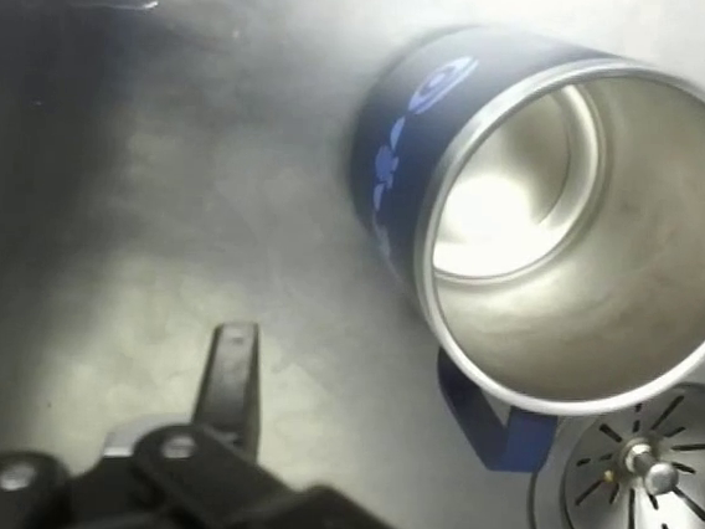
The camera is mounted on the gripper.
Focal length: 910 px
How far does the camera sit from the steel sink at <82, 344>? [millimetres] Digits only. 303
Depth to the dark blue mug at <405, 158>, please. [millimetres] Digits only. 231
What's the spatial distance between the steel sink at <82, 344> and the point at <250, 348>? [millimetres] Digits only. 175
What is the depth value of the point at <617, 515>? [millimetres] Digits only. 363
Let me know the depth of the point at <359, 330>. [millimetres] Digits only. 319
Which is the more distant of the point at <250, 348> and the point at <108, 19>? point at <108, 19>
